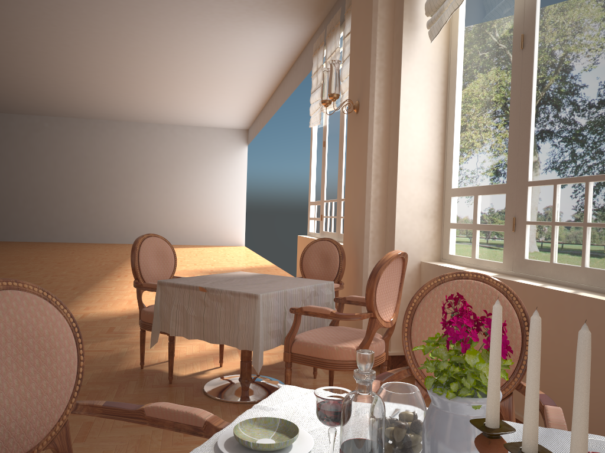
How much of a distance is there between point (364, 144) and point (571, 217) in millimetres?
1719

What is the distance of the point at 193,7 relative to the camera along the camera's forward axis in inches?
292

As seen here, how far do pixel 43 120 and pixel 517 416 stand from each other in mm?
17368

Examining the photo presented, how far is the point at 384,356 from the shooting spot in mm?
2850

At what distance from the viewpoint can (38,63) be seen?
10.6 meters

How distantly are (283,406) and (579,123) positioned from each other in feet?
6.75

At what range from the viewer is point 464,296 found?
5.29ft

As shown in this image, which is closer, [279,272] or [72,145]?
[279,272]

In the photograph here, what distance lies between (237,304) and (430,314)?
54.7 inches

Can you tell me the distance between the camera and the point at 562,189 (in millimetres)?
2531

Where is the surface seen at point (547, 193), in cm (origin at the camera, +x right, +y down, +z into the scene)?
(123, -20, 263)

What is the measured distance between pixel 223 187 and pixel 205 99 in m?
4.82

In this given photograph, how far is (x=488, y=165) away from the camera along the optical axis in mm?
3173

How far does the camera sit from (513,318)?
61.0 inches

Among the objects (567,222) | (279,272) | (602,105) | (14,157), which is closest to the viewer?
(602,105)

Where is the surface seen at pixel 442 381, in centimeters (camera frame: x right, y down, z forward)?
(19, 20, 70)

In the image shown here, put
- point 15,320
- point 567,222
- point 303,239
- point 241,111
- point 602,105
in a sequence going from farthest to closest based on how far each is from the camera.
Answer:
point 241,111 → point 303,239 → point 567,222 → point 602,105 → point 15,320

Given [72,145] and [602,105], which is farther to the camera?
[72,145]

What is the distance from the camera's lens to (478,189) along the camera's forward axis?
3.25m

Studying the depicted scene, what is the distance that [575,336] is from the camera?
2.20m

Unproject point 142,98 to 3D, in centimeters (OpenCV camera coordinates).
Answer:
(-415, -347, 1355)

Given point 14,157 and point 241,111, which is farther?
point 14,157

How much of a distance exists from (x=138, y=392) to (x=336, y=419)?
2.66 meters
